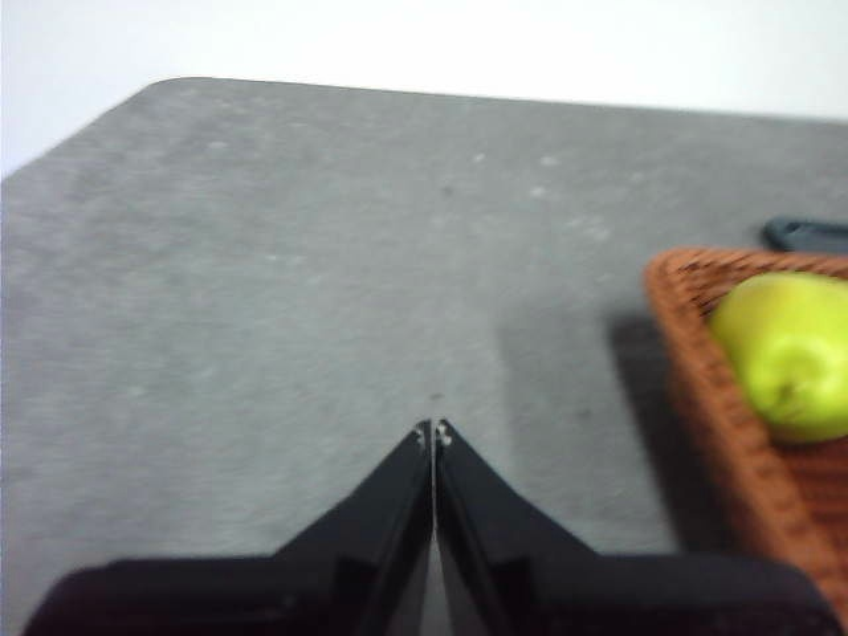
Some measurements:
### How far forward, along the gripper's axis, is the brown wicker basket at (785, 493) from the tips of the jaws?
Estimated 0.037 m.

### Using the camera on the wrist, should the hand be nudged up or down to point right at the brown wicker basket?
Should be down.

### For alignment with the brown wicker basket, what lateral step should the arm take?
Approximately 0.106 m right.

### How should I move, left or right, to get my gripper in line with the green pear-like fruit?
It's right for the green pear-like fruit.

